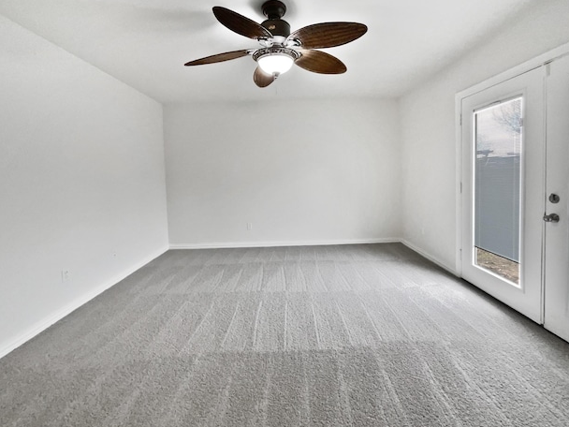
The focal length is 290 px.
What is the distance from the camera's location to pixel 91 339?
225cm

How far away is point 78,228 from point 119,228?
2.37 feet

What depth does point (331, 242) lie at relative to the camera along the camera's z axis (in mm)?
5155

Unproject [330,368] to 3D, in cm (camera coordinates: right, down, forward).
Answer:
(29, 97, 182)

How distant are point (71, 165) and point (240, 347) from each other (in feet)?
7.92

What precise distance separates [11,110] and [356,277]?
141 inches

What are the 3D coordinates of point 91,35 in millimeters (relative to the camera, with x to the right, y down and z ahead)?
(-1695, -1562, 2536)

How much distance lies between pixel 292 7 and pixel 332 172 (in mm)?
3092

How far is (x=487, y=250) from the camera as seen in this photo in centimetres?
291

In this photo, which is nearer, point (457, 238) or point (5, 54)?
point (5, 54)

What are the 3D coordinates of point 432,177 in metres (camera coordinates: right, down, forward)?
(2.04, -0.49, 4.00)

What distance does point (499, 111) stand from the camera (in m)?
2.66

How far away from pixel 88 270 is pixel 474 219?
4.14m

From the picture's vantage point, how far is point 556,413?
1.44m

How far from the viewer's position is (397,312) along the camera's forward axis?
256 cm

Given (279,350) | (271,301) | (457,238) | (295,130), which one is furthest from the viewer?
(295,130)

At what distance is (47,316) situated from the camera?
2498 millimetres

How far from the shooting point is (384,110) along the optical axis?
502 centimetres

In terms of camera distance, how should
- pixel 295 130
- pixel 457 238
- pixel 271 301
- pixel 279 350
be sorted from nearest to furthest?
pixel 279 350 → pixel 271 301 → pixel 457 238 → pixel 295 130

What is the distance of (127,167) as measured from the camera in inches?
151

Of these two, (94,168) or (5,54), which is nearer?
(5,54)

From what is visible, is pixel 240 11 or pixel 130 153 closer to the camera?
pixel 240 11

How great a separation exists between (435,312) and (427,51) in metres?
2.61
